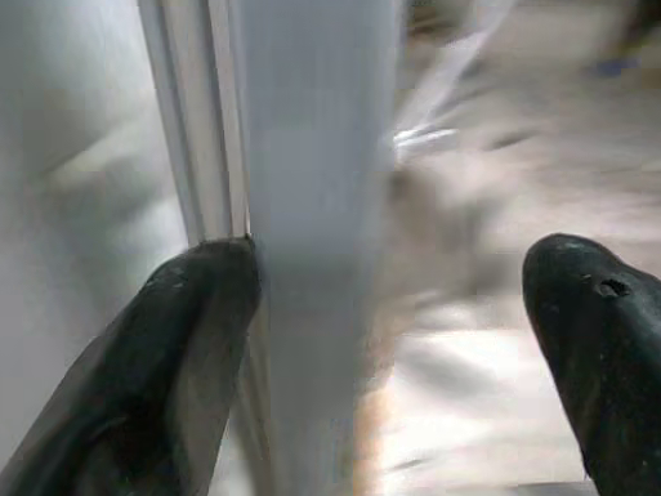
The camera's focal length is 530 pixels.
depth of pixel [589, 456] Answer: 7.5 centimeters
Q: distance between the fridge door at [316, 182] and pixel [187, 455]? Answer: 4.8 centimeters
Report the depth value at pixel [269, 23]. Answer: 7.6 centimeters
